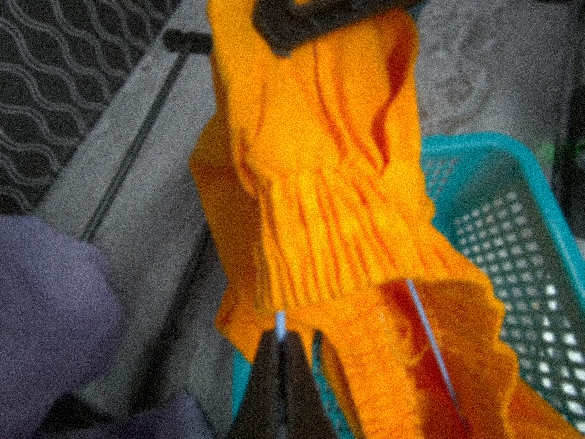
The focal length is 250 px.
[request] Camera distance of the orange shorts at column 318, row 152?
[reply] About 10.3 cm.
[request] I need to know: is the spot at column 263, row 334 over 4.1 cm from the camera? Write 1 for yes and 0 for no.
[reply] 1
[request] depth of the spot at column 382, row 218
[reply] Somewhere near 9.7 cm.
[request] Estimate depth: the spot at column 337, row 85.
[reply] Its depth is about 10.5 cm.
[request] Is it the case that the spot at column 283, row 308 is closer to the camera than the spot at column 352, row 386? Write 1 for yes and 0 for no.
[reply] 1
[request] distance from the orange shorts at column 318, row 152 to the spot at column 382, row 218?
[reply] Roughly 3.6 cm.
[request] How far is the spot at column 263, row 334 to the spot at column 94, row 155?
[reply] Roughly 49.4 cm.
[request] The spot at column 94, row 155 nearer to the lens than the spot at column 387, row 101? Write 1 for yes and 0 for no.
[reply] 0
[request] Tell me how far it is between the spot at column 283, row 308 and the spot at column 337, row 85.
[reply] It's about 8.8 cm.
